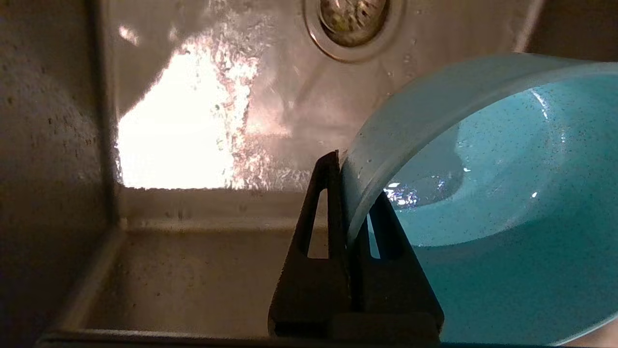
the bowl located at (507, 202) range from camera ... 15.9 centimeters
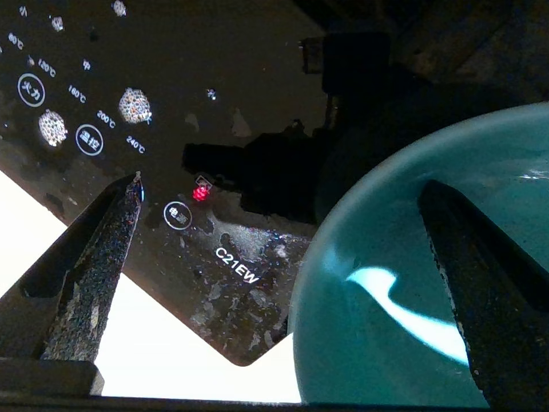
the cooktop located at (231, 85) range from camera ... 12.2 centimeters
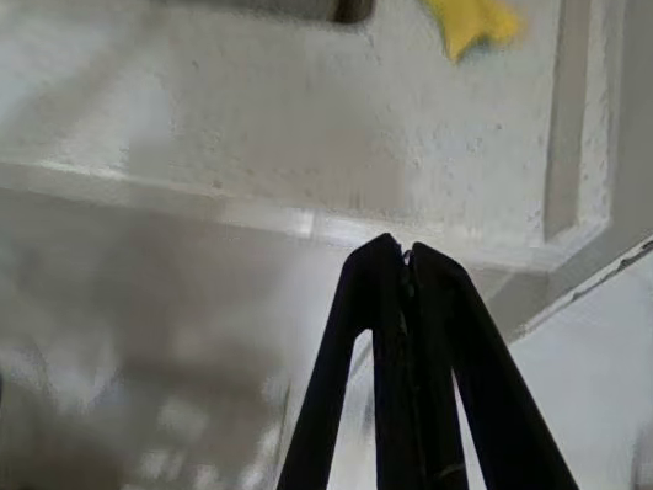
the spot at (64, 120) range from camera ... 40.4 centimeters
